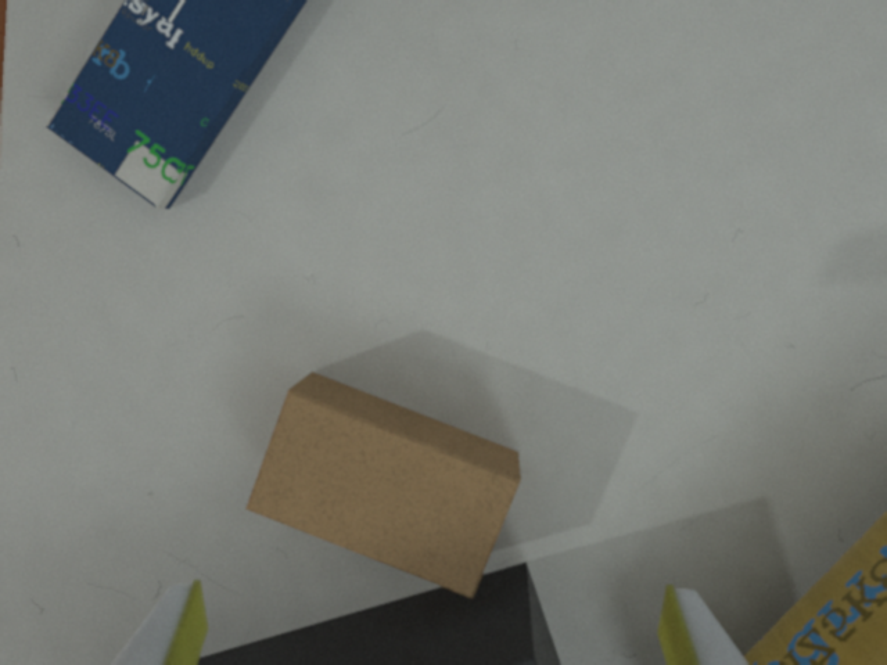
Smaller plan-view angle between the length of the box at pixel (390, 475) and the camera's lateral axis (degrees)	21 deg
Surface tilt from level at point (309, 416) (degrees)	0 deg
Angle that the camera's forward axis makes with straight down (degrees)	8 deg
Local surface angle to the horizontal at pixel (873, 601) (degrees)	70 deg
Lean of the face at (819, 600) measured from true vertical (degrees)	6 deg
